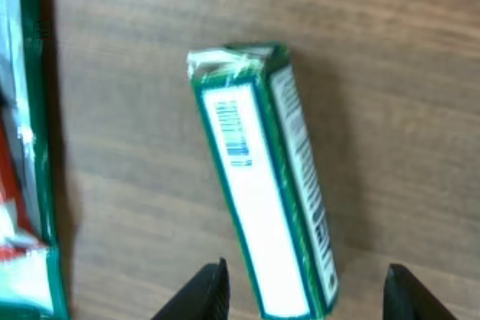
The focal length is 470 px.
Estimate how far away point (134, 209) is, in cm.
20.4
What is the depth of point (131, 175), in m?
0.199
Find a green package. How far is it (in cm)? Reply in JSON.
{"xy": [241, 74], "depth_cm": 13.8}
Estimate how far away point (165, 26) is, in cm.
17.7
